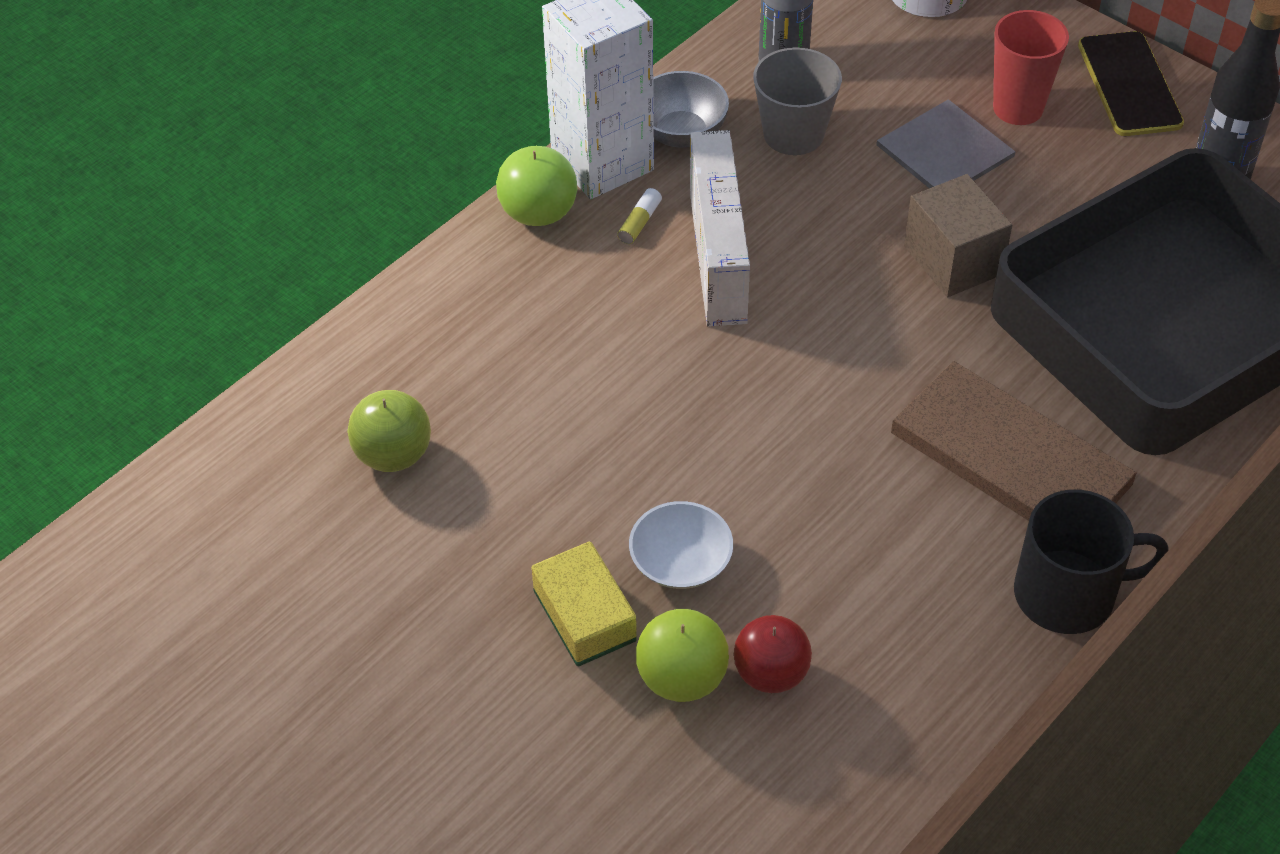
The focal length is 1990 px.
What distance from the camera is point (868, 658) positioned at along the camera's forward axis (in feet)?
5.46

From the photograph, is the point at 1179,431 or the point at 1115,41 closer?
the point at 1179,431

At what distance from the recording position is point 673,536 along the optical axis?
174.0 centimetres

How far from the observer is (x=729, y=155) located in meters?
1.92

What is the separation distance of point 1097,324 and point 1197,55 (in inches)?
16.90

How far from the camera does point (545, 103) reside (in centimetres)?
346.5

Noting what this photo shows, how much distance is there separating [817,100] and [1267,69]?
1.465 feet

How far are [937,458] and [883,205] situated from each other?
326 millimetres

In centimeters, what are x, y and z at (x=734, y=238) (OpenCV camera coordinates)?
(8.8, -17.6, 185.5)

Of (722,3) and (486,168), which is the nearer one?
(486,168)

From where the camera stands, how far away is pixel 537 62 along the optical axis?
3.53 meters

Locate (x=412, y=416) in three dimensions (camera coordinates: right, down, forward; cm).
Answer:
(-20.1, -0.9, 175.5)

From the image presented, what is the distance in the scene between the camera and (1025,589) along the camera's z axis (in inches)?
65.81

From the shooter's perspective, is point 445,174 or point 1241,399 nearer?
point 1241,399

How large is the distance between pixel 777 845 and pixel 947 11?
1011 millimetres

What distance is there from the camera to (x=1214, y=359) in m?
1.86

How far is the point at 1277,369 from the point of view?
1.81 metres
